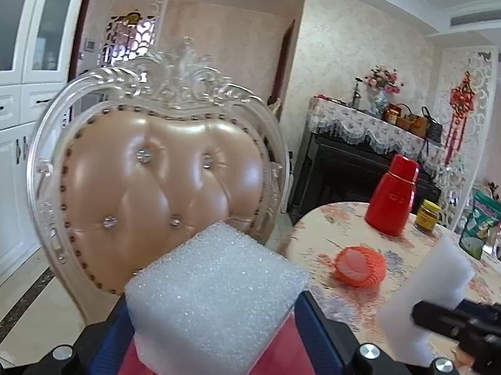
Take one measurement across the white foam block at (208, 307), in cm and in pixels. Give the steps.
Actual size ≈ 5.1 cm
Edges: (148, 266), (266, 347)
Apparent size = √((266 − 148)² + (347 − 266)²) = 143 px
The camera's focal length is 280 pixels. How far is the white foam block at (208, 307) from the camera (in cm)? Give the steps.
Depth = focal length × actual size ÷ apparent size = 280 × 5.1 ÷ 143 = 10.0 cm
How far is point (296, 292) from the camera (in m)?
0.109
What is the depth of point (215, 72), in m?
0.516
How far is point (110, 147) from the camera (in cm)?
42.7
